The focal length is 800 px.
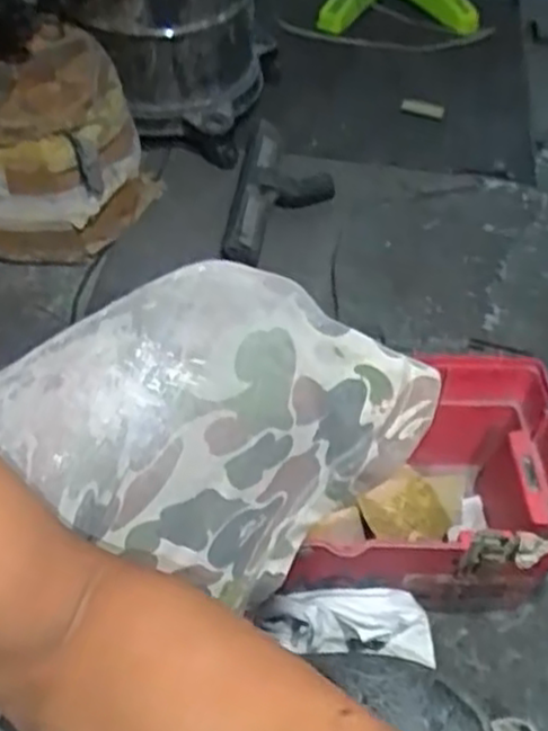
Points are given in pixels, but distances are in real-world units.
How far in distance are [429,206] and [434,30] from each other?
23.94 inches

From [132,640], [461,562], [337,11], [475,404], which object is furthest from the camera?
[337,11]

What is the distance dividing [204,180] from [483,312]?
47.2cm

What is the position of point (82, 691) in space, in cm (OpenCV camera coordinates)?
(-7.2, 12.2, 30.0)

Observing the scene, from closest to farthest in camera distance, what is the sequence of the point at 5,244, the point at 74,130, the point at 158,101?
the point at 74,130, the point at 5,244, the point at 158,101

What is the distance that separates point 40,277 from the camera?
111.0cm

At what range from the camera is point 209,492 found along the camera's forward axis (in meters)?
0.350

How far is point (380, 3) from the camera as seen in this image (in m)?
1.630

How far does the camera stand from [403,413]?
363mm

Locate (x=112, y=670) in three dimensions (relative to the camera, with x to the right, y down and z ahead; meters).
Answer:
(-0.060, 0.113, 0.297)

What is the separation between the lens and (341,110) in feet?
4.560

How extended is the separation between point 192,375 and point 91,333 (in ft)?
0.193

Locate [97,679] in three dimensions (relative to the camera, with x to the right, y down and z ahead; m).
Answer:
(-0.066, 0.118, 0.299)

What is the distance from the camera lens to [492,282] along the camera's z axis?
1115mm

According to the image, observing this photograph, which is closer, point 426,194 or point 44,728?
point 44,728

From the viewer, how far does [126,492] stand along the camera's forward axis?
13.72 inches

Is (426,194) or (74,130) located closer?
(74,130)

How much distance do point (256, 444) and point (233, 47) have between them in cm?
114.1

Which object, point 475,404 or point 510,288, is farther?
point 510,288

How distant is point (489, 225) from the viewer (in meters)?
1.211

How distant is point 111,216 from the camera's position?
1.158 m

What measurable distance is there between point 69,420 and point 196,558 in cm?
8.7

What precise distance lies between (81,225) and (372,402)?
812 mm
